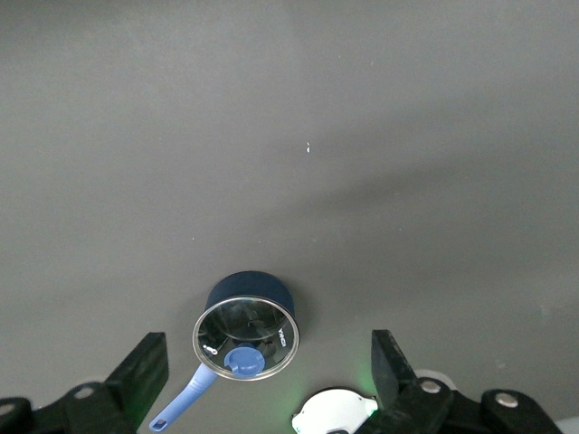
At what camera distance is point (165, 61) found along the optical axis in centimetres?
47.7

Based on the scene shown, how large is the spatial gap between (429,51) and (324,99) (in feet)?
0.524

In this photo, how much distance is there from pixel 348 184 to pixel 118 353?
536mm

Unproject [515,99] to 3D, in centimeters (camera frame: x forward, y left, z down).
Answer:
(51.9, -33.3, -18.2)

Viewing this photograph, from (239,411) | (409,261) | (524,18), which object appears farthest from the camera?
(239,411)

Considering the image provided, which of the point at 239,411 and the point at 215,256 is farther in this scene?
the point at 239,411

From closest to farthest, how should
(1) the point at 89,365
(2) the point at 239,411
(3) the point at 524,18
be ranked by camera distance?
(3) the point at 524,18 < (1) the point at 89,365 < (2) the point at 239,411

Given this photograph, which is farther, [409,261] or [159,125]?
[409,261]

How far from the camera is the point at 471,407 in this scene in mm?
102

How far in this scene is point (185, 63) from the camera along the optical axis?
1.573 ft

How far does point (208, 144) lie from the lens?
0.523m

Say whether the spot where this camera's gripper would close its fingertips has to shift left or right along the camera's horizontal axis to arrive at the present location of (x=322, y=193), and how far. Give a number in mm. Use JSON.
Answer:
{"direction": "right", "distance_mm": 58}

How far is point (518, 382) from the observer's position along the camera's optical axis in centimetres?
74.4

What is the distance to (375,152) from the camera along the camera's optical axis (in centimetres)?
54.1

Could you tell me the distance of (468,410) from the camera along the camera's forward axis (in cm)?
10.1

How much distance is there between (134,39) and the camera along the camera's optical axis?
0.465 meters

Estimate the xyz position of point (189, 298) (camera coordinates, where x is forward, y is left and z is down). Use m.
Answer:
(0.626, 0.184, 0.140)

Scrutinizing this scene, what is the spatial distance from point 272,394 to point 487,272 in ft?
1.596

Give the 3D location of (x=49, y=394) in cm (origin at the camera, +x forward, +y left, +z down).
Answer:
(69.4, 48.5, 34.7)

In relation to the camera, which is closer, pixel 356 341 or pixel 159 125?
pixel 159 125

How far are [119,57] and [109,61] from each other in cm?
1.5

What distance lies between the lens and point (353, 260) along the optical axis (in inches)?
24.15

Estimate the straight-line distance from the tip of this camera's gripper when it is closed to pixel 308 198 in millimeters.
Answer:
414

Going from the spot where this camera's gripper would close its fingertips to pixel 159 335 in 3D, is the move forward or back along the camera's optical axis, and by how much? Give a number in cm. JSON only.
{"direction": "back", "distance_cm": 2.0}

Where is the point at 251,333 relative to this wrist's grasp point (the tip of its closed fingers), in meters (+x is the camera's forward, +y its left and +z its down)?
(0.404, 0.057, 0.120)

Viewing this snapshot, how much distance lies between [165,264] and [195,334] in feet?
0.434

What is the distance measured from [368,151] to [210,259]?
31.6 cm
